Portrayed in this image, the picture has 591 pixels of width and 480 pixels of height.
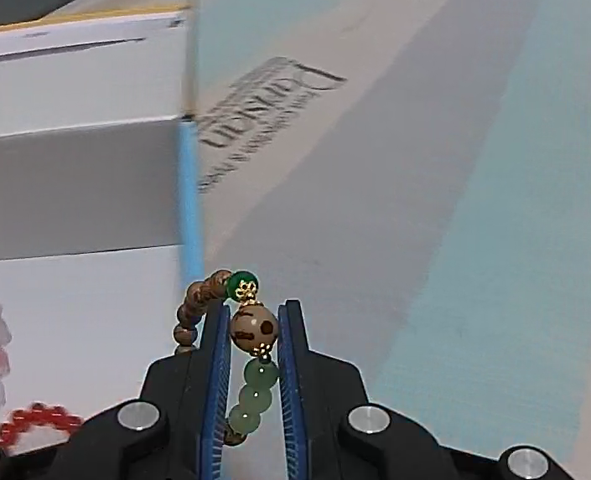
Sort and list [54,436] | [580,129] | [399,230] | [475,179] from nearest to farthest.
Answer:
[54,436] < [399,230] < [475,179] < [580,129]

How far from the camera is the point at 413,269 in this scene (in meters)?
0.39

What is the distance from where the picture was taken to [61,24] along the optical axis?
1.556 ft

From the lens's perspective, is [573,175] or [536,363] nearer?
[536,363]

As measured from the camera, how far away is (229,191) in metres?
0.44

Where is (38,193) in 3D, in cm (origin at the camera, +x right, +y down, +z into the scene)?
(-18.0, -3.0, 32.9)

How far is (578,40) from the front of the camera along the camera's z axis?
0.70 m

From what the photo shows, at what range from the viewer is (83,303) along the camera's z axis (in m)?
0.35

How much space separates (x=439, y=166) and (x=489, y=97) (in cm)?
16.5

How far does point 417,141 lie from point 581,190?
0.18m

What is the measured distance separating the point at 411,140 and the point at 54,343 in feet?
1.25

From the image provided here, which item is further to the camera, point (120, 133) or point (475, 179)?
point (475, 179)

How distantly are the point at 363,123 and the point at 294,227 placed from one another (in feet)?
0.56

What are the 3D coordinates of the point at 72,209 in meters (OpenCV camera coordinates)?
(-0.160, -0.020, 0.347)

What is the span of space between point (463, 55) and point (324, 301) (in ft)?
1.50

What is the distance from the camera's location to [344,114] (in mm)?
540

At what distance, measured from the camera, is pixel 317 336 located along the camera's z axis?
0.35 meters

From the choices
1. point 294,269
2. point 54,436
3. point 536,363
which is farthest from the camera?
point 294,269

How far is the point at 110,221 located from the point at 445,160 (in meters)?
0.32

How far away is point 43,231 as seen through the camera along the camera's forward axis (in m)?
0.36

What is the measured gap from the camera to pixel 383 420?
3.29 inches

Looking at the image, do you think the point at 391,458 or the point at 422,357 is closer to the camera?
the point at 391,458

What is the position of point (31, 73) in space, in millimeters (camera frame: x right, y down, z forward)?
(-283, -176, 481)
